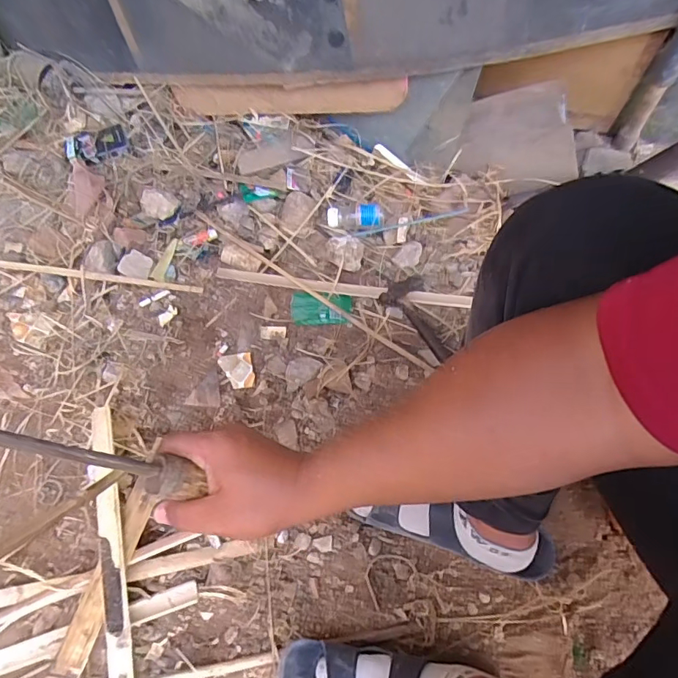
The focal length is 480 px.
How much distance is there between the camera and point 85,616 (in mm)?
576

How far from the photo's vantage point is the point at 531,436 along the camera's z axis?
28.3cm

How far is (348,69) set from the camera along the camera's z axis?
0.771 meters

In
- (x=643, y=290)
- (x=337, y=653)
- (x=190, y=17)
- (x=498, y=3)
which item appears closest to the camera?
(x=643, y=290)

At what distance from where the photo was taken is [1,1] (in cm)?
93.4

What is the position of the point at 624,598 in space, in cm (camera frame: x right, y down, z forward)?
(36.2, 33.0, 61.2)

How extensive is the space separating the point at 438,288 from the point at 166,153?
561mm

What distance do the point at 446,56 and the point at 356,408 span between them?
55.4cm

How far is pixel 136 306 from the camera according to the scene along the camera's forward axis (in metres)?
0.810

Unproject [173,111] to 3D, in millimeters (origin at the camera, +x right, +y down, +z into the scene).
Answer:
(-322, -441, 933)

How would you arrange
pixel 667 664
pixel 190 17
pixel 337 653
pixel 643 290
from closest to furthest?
pixel 643 290, pixel 667 664, pixel 337 653, pixel 190 17

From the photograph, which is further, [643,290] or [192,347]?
[192,347]

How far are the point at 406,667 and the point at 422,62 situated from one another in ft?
2.681

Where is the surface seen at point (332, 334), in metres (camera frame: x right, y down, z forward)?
(-0.011, -0.008, 0.769)

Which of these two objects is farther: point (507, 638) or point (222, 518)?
point (507, 638)

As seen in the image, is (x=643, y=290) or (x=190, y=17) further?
(x=190, y=17)

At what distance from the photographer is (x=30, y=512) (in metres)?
0.674

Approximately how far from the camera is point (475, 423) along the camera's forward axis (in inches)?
11.60

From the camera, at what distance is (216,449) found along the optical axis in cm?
36.2

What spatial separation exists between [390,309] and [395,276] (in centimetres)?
7.2

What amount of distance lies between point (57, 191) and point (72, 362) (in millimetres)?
347

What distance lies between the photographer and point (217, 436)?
0.367 m

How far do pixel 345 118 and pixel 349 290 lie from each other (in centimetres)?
32.0
